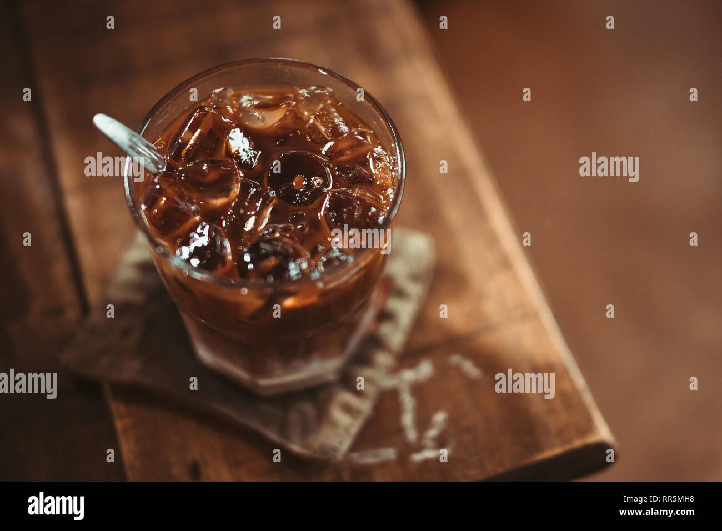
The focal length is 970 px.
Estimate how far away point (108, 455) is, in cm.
36.0
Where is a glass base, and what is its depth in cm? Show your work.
Location: (281, 357)
Edges: (202, 361), (356, 348)
Span in pixels = √((356 - 202)² + (361 - 348)²) = 155 px
Actual span ≈ 5.7 cm
Depth = focal length · actual span / span in pixels = 970 · 5.7 / 155 = 35.7 cm
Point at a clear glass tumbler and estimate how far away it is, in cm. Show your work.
Location: (249, 304)
Edges: (266, 59), (278, 391)
Span in pixels = √((278 - 266)² + (391 - 59)²) = 332 px
Actual span ≈ 11.1 cm
Depth = focal length · actual span / span in pixels = 970 · 11.1 / 332 = 32.4 cm
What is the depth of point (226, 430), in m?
0.36
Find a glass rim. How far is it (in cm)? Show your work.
Location: (247, 282)
Edges: (134, 218), (399, 135)
Span in pixels = √((399 - 134)² + (218 - 135)²) = 278 px
Actual span ≈ 8.5 cm
Depth = focal length · actual span / span in pixels = 970 · 8.5 / 278 = 29.7 cm
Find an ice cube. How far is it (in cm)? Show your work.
Location: (274, 260)
Edges: (238, 261), (308, 259)
Span in pixels = √((308 - 238)² + (261 - 259)²) = 70 px
Actual span ≈ 2.2 cm
Depth = focal length · actual span / span in pixels = 970 · 2.2 / 70 = 30.5 cm
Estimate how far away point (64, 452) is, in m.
0.36
